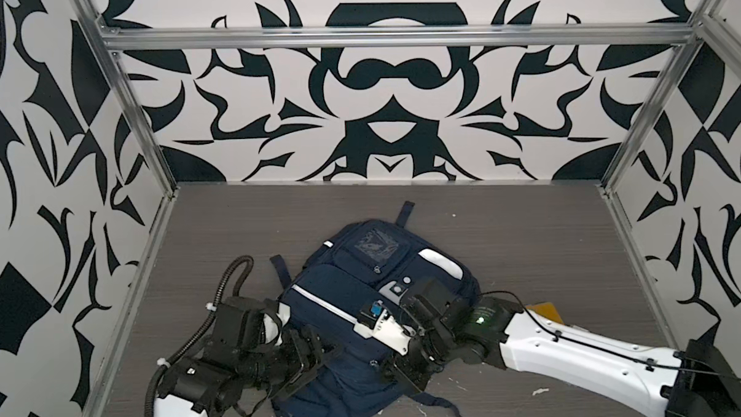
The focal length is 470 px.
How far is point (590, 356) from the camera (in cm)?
50.4
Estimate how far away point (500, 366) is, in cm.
58.7
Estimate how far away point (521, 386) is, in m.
0.892
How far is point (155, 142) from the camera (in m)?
1.170
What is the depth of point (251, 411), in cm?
65.6
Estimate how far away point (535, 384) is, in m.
0.892
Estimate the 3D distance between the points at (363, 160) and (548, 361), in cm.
81.4
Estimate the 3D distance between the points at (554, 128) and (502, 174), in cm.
17.9
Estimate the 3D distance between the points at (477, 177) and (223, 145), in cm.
68.6
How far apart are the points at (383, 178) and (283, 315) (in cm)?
61.0
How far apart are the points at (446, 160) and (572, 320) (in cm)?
51.2
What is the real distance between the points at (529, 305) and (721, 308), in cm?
34.8
